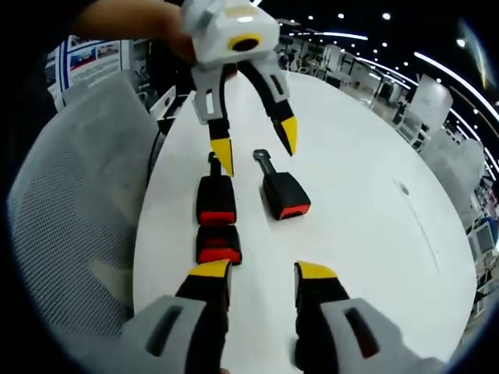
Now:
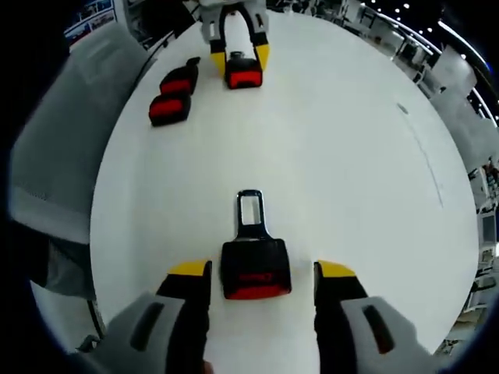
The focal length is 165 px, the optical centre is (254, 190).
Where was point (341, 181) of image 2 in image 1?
[366, 298]
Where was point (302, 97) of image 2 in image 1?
[333, 218]
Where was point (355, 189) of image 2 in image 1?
[375, 300]
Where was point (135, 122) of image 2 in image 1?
[155, 243]
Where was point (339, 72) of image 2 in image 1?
[353, 165]
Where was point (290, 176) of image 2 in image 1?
hidden
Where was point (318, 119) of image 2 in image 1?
[348, 243]
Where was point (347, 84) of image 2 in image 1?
[362, 181]
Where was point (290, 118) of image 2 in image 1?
[327, 250]
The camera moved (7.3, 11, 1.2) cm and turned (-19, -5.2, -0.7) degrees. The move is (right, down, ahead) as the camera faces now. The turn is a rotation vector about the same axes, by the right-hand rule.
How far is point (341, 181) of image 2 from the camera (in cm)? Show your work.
Match in image 1: (366, 298)
Lens distortion: too large to triangulate
Estimated depth ≈ 16.9 cm
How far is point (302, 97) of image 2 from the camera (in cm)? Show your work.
Match in image 1: (333, 218)
Lens distortion: too large to triangulate
Estimated depth ≈ 21.7 cm
